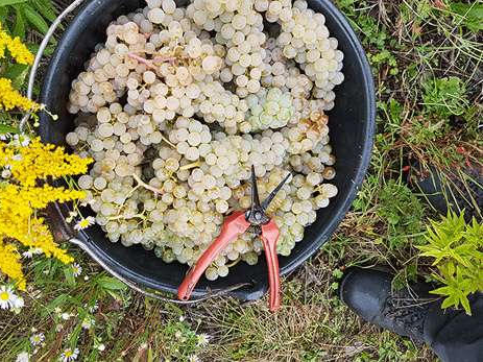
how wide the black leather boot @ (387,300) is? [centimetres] approx. 8.5 cm
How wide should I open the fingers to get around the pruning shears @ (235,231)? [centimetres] approx. 8.4 cm
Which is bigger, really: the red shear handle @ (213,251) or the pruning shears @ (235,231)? the pruning shears
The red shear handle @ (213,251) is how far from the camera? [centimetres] approx. 61.9 cm
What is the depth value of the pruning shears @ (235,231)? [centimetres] approx. 62.2 cm
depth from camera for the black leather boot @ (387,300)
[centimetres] approx. 89.9 cm
